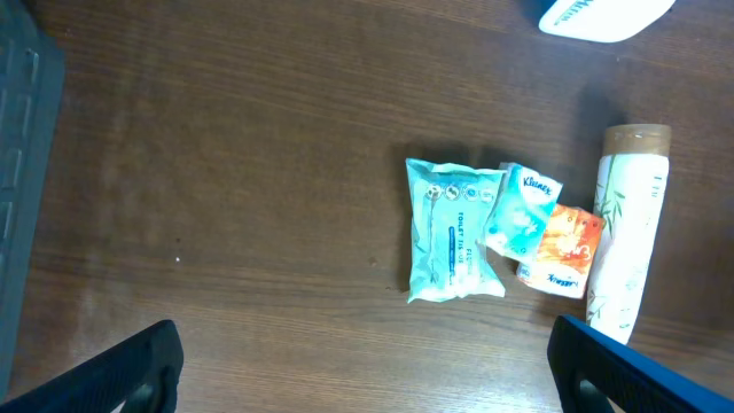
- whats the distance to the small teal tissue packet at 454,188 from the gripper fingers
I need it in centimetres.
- 22.7 centimetres
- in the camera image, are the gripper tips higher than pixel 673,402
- yes
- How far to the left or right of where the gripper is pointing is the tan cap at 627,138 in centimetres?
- 21.9 centimetres to the right
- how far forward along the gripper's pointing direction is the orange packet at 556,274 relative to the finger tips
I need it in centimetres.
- 19.5 centimetres
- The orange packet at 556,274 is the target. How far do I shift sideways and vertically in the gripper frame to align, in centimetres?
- 16.5 centimetres to the right / 12.3 centimetres down
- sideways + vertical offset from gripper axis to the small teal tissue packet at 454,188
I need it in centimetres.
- 7.1 centimetres to the right / 4.8 centimetres down
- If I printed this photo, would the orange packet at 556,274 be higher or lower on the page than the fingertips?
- higher
